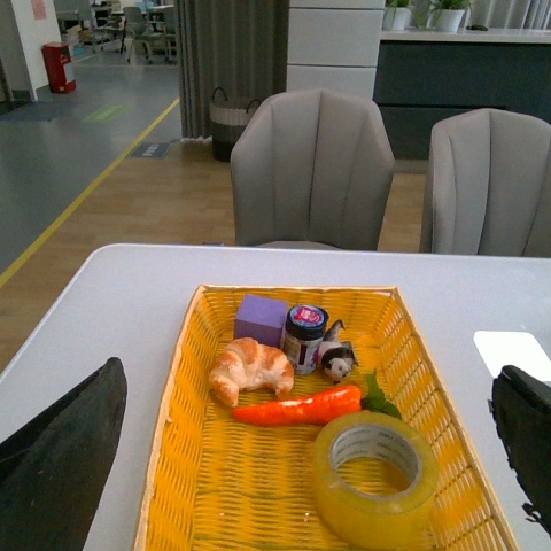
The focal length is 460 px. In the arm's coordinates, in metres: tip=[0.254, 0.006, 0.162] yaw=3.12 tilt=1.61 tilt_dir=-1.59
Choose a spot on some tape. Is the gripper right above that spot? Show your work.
Tape: at (372, 521)
Going straight down, the gripper lands: below the image
Offset right in the image ~ 0.091 m
Offset up in the image ~ 0.162 m
Image right, in the arm's axes = (cos(yaw), sin(yaw)) = (cos(3.12), sin(3.12)) = (-1.000, 0.022)
Image up, in the arm's axes = (-sin(yaw), cos(yaw)) = (-0.022, -1.000)
Move = offset right * image right + offset up * image up = 0.091 * (-1.000, 0.022) + 0.162 * (-0.022, -1.000) = (-0.095, -0.160) m
New position = tip + move = (0.254, 0.006) + (-0.095, -0.160) = (0.159, -0.154) m
Distance to move = sqrt((-0.095)**2 + (-0.160)**2) = 0.186 m
Lined up (within 0.02 m)? 0.186 >= 0.02, so no
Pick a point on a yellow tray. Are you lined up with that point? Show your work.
Yellow tray: at (230, 487)
Going straight down, the gripper lands: below the image
Offset right in the image ~ -0.031 m
Offset up in the image ~ 0.215 m
Image right, in the arm's axes = (cos(yaw), sin(yaw)) = (cos(3.12), sin(3.12)) = (-1.000, 0.022)
Image up, in the arm's axes = (-sin(yaw), cos(yaw)) = (-0.022, -1.000)
Move = offset right * image right + offset up * image up = -0.031 * (-1.000, 0.022) + 0.215 * (-0.022, -1.000) = (0.026, -0.216) m
New position = tip + move = (0.254, 0.006) + (0.026, -0.216) = (0.280, -0.210) m
Distance to move = sqrt(0.026**2 + (-0.216)**2) = 0.218 m
Lined up (within 0.02 m)? 0.218 >= 0.02, so no
